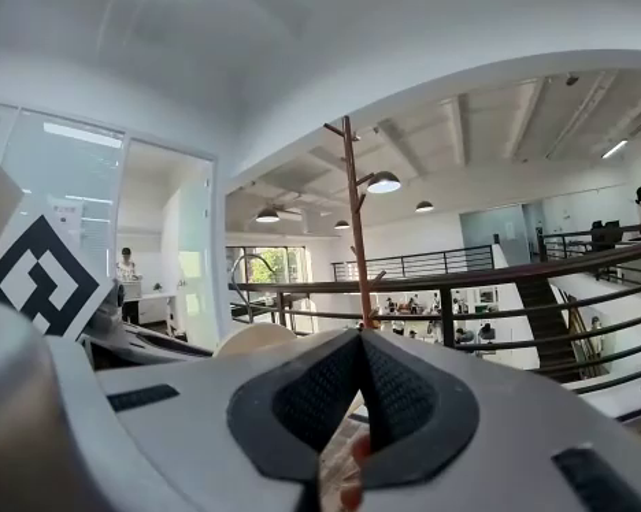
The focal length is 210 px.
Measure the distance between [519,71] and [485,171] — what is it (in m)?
5.803

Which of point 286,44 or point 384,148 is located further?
point 384,148

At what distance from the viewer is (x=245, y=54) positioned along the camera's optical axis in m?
1.810

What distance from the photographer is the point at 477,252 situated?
533.9cm

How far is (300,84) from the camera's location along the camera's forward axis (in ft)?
5.249

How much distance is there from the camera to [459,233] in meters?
5.535

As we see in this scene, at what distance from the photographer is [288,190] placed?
19.235 ft

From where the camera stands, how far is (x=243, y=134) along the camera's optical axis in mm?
2247

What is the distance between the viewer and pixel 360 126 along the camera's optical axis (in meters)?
1.399

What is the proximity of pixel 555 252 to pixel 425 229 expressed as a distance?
4112 millimetres

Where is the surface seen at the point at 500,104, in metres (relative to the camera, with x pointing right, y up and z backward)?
(3.431, 2.935, -2.422)

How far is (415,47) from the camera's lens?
90.1 centimetres

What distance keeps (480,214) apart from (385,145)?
3.961 metres

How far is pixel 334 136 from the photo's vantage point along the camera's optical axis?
5.014ft

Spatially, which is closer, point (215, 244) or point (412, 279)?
point (412, 279)

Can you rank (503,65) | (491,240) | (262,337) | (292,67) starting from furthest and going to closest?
(491,240) > (292,67) > (503,65) > (262,337)

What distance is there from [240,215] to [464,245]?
683.8 centimetres

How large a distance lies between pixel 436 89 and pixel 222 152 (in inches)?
90.70

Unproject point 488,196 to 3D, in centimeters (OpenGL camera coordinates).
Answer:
(504.3, 172.0, -481.4)

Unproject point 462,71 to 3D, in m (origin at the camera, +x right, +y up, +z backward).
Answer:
(0.798, 1.089, -0.749)

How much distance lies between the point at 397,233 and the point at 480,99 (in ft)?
15.852

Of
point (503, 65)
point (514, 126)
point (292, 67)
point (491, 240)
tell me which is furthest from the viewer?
point (491, 240)

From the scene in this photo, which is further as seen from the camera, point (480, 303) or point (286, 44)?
point (480, 303)
